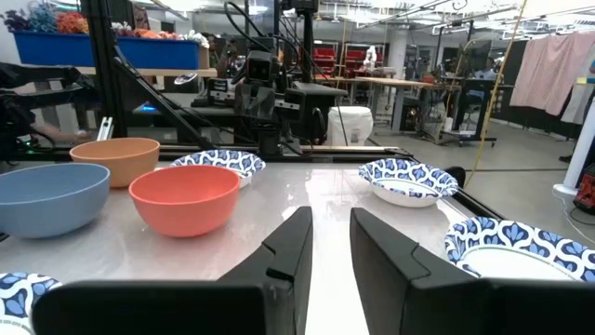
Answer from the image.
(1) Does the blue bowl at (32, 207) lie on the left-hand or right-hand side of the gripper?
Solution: left
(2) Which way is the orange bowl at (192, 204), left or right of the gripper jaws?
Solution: left
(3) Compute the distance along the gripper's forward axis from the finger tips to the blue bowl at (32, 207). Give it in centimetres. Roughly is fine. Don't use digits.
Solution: twenty-four centimetres
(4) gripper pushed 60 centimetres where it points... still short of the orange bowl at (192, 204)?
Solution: nope
